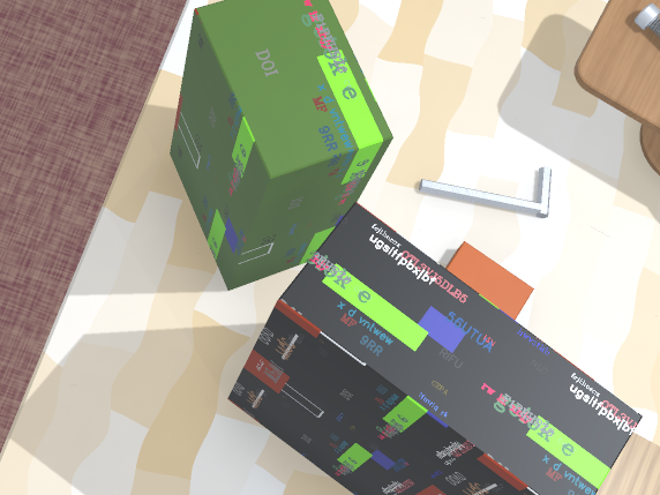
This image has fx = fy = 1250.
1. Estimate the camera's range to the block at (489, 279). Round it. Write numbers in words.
seventy-five centimetres
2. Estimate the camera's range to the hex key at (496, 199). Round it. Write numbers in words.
seventy-eight centimetres
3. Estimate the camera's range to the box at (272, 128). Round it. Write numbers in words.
fifty-eight centimetres
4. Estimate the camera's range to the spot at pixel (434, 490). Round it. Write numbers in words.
sixty-one centimetres
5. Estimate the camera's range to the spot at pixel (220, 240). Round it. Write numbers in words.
seventy-one centimetres
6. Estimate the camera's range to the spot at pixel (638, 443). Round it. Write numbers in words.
seventy-five centimetres
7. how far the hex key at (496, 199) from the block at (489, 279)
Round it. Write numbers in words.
six centimetres
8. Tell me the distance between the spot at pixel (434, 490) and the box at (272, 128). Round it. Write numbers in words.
nineteen centimetres
